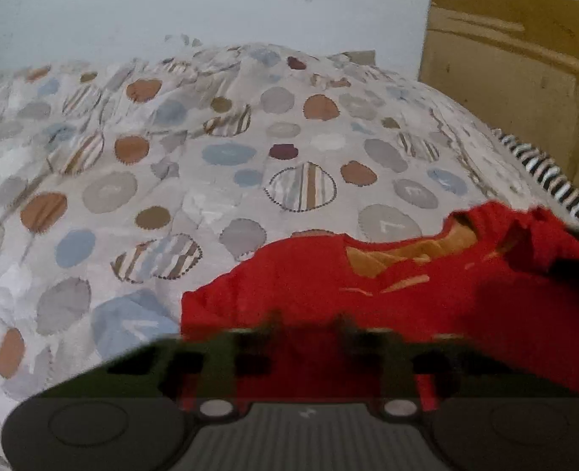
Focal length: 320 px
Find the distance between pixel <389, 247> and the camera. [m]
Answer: about 0.273 m
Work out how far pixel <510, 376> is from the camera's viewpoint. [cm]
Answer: about 6.1 cm
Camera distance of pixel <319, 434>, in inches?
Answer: about 2.0 in
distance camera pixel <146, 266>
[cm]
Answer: about 24.6 cm
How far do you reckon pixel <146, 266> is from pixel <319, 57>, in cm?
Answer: about 64.5 cm
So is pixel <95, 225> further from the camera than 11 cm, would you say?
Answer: yes
